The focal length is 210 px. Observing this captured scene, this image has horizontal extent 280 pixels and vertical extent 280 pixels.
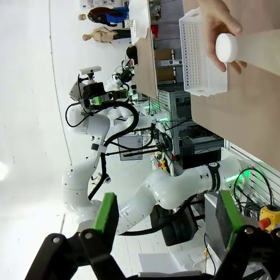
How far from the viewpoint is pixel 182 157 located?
241.0cm

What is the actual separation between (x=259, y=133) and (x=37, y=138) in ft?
15.134

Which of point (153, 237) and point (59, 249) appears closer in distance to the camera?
point (59, 249)

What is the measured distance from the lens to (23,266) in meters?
2.324

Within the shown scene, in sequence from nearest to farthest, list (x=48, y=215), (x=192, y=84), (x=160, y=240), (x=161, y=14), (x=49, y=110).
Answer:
1. (x=192, y=84)
2. (x=160, y=240)
3. (x=48, y=215)
4. (x=161, y=14)
5. (x=49, y=110)

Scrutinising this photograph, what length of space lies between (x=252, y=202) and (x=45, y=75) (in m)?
4.498

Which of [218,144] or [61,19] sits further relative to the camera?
[61,19]

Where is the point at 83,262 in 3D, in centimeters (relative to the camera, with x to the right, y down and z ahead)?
(-3.3, 6.9, 10.3)

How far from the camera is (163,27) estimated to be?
11.706 ft

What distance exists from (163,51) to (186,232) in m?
2.865

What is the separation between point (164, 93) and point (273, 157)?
1555mm

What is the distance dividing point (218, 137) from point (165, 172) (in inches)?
61.61

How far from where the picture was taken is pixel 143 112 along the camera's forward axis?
268.1 centimetres

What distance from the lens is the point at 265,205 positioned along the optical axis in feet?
2.228

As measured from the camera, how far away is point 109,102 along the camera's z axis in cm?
67.0

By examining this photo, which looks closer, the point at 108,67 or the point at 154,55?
the point at 154,55

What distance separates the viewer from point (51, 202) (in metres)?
3.838

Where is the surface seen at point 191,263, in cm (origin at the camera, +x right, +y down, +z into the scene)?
(30.7, 77.9, 114.7)

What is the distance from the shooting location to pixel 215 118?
2.404 ft

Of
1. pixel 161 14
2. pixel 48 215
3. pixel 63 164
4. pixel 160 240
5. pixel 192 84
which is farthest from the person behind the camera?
pixel 63 164

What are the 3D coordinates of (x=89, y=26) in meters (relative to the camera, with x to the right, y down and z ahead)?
(-1.157, -2.489, 4.126)

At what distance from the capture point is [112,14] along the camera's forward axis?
12.422 ft

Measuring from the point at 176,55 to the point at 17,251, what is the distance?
4.140 m
